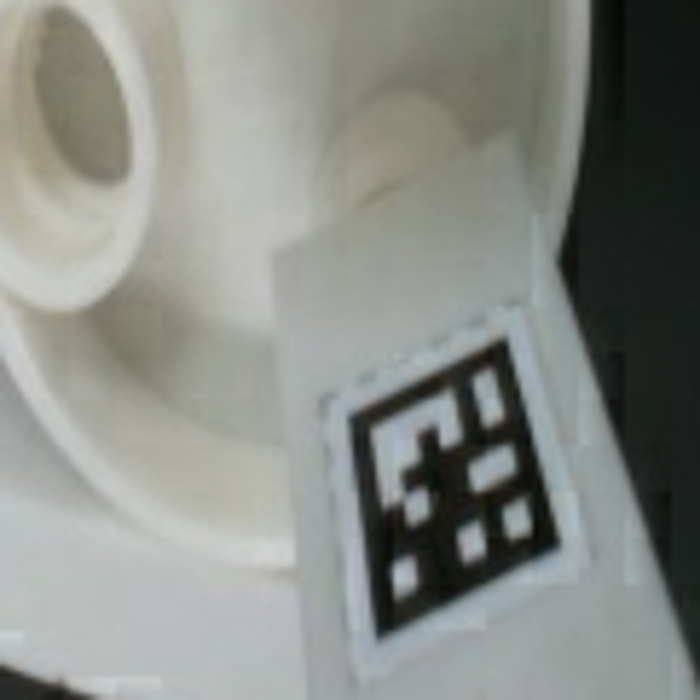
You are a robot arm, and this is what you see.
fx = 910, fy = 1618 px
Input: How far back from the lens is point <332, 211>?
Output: Its depth is about 15.5 centimeters.
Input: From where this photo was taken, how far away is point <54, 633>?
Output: Approximately 16.5 centimeters.
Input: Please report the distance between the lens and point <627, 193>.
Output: Around 17.2 centimeters.
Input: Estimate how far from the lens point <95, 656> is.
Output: Maybe 16.6 centimeters.
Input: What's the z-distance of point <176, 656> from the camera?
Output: The camera is 16.5 centimeters from point <176, 656>.
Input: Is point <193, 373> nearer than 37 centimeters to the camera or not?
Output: Yes.
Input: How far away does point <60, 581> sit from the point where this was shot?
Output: The camera is 16.3 centimeters from point <60, 581>.
